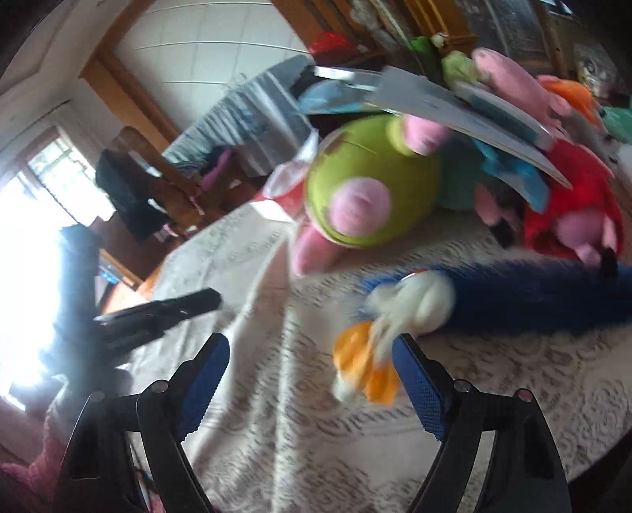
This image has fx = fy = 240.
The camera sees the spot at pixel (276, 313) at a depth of 28.7 centimetres.
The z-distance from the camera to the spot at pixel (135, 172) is 83.2 centimetres.
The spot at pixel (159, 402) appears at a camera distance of 6.0 centimetres.
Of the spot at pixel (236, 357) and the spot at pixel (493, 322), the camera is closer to the spot at pixel (493, 322).
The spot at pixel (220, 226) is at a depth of 56.3 centimetres.
